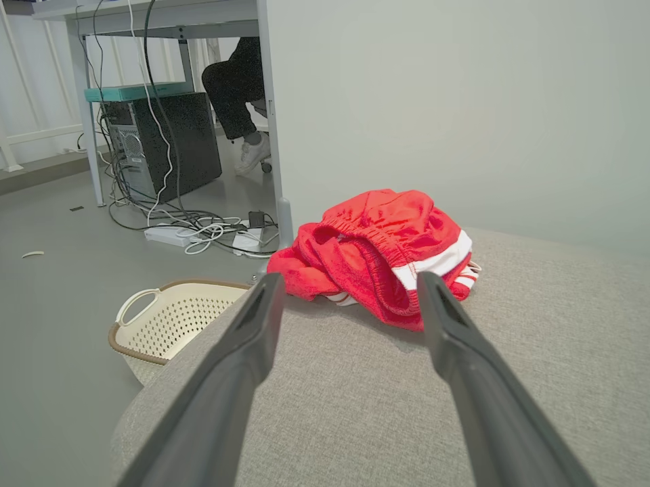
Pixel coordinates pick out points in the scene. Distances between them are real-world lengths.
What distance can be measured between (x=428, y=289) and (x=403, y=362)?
0.196 m

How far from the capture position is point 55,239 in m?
1.405

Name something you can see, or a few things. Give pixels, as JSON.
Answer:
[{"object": "garment", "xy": [378, 253]}]

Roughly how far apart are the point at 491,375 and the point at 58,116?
2801 mm

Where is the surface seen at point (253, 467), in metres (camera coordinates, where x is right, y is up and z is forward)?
(-0.044, -0.140, 0.215)

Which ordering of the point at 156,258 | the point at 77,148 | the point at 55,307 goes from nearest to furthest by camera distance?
the point at 55,307 < the point at 156,258 < the point at 77,148

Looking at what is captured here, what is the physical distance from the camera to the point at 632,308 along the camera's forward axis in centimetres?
29.9

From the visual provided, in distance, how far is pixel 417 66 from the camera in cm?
64.3

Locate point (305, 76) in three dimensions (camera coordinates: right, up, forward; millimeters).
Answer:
(-45, 373, 749)

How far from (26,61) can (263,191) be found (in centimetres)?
156.8

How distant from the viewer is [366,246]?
1.049 ft

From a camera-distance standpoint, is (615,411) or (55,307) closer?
(615,411)

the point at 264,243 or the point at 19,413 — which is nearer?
the point at 19,413

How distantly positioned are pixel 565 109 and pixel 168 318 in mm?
927

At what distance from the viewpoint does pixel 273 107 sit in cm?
82.1

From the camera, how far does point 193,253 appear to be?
126.4 cm

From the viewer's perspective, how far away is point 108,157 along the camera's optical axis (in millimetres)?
1633

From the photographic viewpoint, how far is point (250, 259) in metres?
1.201
